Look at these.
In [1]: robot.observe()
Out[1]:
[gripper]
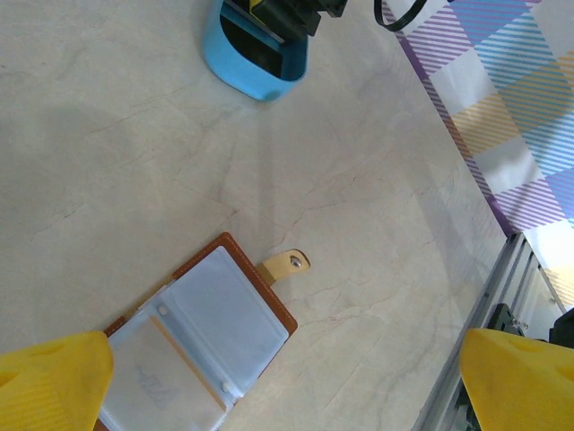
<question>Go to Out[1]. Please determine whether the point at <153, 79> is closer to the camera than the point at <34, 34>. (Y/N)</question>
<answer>N</answer>
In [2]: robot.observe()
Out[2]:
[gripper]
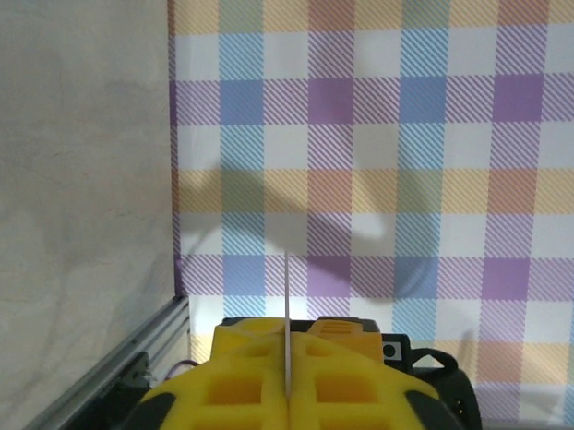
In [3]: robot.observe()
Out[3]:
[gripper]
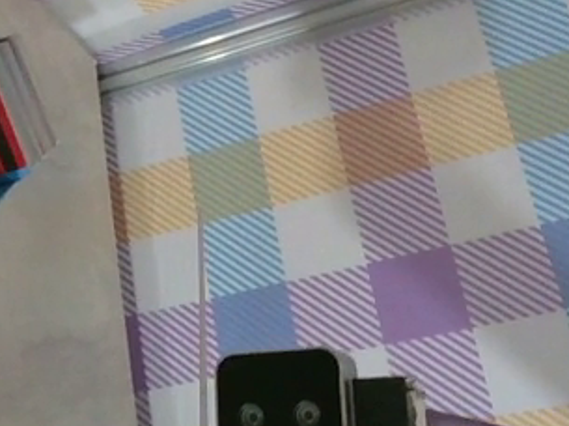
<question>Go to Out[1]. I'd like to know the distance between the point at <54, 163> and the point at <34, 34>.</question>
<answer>Around 10.1 cm</answer>
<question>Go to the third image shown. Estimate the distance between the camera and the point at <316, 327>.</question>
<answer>Around 79.0 cm</answer>
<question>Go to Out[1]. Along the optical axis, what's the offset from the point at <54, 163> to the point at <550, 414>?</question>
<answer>Around -17.3 cm</answer>
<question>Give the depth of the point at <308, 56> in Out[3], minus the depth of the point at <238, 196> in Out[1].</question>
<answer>56.3 cm</answer>
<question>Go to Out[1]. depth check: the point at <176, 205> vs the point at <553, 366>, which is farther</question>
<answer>The point at <176, 205></answer>
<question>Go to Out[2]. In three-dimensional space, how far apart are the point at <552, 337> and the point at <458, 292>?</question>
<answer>Around 21.3 cm</answer>
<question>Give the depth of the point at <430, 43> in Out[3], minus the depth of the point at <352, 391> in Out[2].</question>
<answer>78.2 cm</answer>
